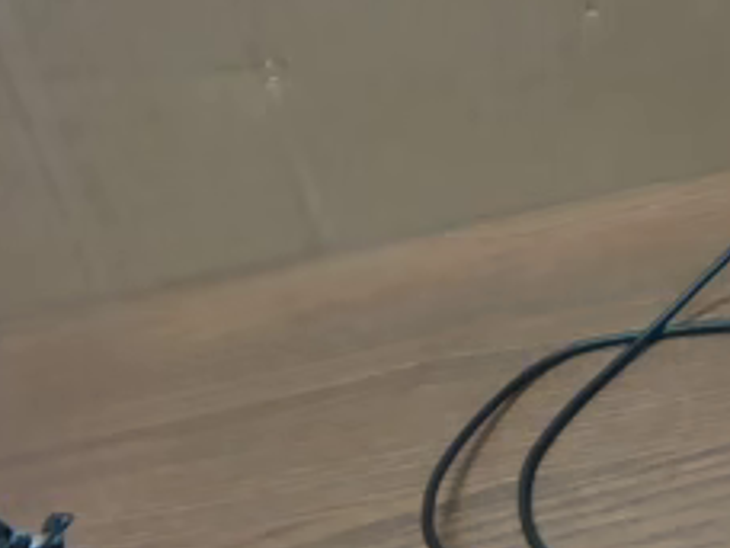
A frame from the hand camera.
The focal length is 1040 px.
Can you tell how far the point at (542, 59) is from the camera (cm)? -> 59.7 centimetres
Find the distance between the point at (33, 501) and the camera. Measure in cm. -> 52.0 centimetres
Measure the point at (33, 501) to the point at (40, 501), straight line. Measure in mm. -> 4 millimetres
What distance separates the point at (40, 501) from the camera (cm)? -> 51.8 centimetres
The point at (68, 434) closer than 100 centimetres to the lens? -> Yes
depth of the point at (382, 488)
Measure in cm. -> 43.7 centimetres
